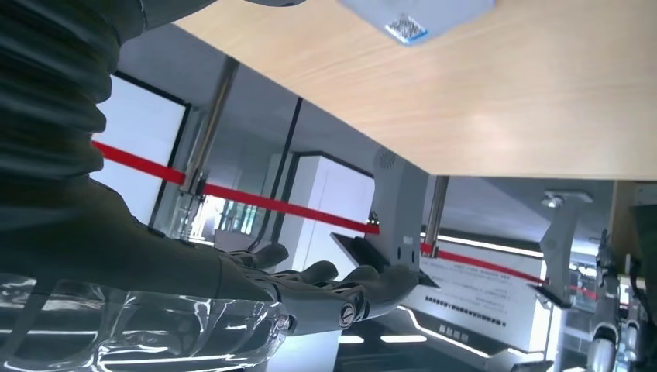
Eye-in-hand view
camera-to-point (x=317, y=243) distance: 10.8 feet
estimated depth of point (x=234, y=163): 11.3 feet
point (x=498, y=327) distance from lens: 19.3 feet
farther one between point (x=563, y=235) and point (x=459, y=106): Point (x=563, y=235)
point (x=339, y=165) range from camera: 11.3 feet
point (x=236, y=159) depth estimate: 11.2 feet
